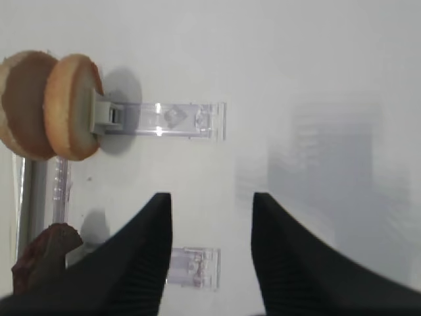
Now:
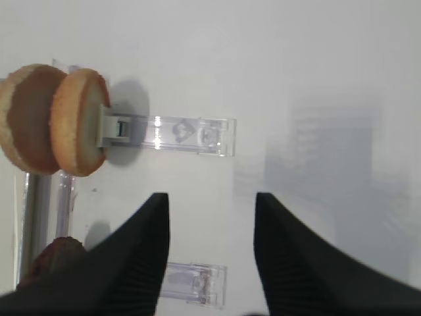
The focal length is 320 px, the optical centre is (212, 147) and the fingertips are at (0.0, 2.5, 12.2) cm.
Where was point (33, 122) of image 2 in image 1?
[27, 106]
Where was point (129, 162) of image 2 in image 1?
[123, 150]
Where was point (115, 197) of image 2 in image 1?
[110, 185]
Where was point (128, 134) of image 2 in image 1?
[121, 121]
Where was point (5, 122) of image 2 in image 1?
[1, 104]
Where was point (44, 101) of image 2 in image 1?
[38, 86]
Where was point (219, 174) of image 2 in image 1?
[211, 158]
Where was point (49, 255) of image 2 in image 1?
[44, 239]
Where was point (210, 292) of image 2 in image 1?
[204, 275]
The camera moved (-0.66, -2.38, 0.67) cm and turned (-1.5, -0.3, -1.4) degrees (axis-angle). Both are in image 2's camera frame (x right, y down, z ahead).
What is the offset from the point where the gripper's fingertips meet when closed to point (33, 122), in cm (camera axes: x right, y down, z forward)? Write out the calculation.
Same point in image 1: (27, 106)
Lens distortion: small
Without the rotation = (27, 106) rotated by (1.5, 0.3, 1.4) degrees = (30, 93)
Shift in y = 93 − 122 = -29 px
Pixels from centre = 93 − 147 = -54 px
Depth = (focal length × move down − pixels from centre × move ahead) / shift = (320 × (-2.38) − (-54) × 0.67) / (-29) = (-761.6 − (-36.18)) / (-29) = -725.42 / (-29) = 25.0 cm
Right of the camera ≈ -13.8 cm
Down from the camera ≈ -2.0 cm
From the fingertips = (right, down, depth) − fingertips = (-13.8, -2.0, 25.0) − (0.0, 2.5, 12.2) = (-13.8, -4.5, 12.8) cm
Between the fingers? no
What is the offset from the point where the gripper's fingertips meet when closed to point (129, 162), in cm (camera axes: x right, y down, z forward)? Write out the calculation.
Same point in image 1: (123, 150)
Lens distortion: small
Without the rotation = (123, 150) rotated by (1.5, 0.3, 1.4) degrees = (125, 139)
Shift in y = 139 − 162 = -23 px
Pixels from centre = 139 − 147 = -8 px
Depth = (focal length × move down − pixels from centre × move ahead) / shift = (320 × (-2.38) − (-8) × 0.67) / (-23) = (-761.6 − (-5.36)) / (-23) = -756.24 / (-23) = 32.9 cm
Right of the camera = (x − centre x) × depth / focal length = (129 − 212) × 32.9 / 320 = -8.5 cm
Down from the camera = (y − centre y) × depth / focal length = (162 − 147) × 32.9 / 320 = 1.5 cm
From the fingertips = (right, down, depth) − fingertips = (-8.5, 1.5, 32.9) − (0.0, 2.5, 12.2) = (-8.5, -1.0, 20.7) cm
Between the fingers? no
